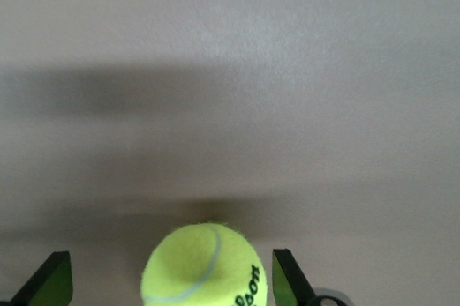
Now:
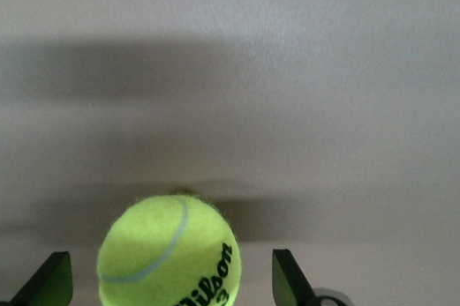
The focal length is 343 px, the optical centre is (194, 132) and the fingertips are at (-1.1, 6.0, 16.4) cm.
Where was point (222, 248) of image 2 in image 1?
[251, 269]
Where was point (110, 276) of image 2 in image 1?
[157, 298]
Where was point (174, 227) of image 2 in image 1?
[210, 252]
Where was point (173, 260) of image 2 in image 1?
[211, 281]
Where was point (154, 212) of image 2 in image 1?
[191, 239]
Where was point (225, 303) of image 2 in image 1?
out of view
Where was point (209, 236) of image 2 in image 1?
[240, 259]
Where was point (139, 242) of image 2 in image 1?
[181, 266]
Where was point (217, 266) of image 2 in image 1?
[249, 285]
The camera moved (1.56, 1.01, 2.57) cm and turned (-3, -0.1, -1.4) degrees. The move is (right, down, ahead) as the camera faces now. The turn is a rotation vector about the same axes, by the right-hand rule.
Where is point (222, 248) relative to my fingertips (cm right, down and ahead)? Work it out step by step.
Same point in image 1: (251, 269)
Lens distortion: small
With the camera's turn undone = (251, 269) rotated by (3, 0.1, 1.4) degrees = (247, 250)
Disparity in x = 247 − 222 = 25 px
Pixels from centre = 247 − 194 = 53 px
Depth = (focal length × move right − pixels from centre × move ahead) ÷ disparity = (343 × 1.56 − 53 × 2.57) ÷ 25 = (535.08 − 136.21) ÷ 25 = 398.87 ÷ 25 = 16.0 cm
Right of the camera = (x − centre x) × depth ÷ focal length = (222 − 194) × 16.0 ÷ 343 = 1.3 cm
Down from the camera = (y − centre y) × depth ÷ focal length = (248 − 132) × 16.0 ÷ 343 = 5.4 cm
From the fingertips = (right, down, depth) − fingertips = (1.3, 5.4, 16.0) − (-1.1, 6.0, 16.4) = (2.4, -0.6, -0.4) cm
Between the fingers? maybe
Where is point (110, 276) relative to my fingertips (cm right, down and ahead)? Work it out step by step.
Same point in image 1: (157, 298)
Lens distortion: small
With the camera's turn undone = (157, 298) rotated by (3, 0.1, 1.4) degrees = (155, 275)
Disparity in x = 155 − 110 = 45 px
Pixels from centre = 155 − 194 = -39 px
Depth = (focal length × move right − pixels from centre × move ahead) ÷ disparity = (343 × 1.56 − (-39) × 2.57) ÷ 45 = (535.08 − (-100.23)) ÷ 45 = 635.31 ÷ 45 = 14.1 cm
Right of the camera = (x − centre x) × depth ÷ focal length = (110 − 194) × 14.1 ÷ 343 = -3.5 cm
Down from the camera = (y − centre y) × depth ÷ focal length = (276 − 132) × 14.1 ÷ 343 = 5.9 cm
From the fingertips = (right, down, depth) − fingertips = (-3.5, 5.9, 14.1) − (-1.1, 6.0, 16.4) = (-2.4, -0.1, -2.3) cm
Between the fingers? maybe
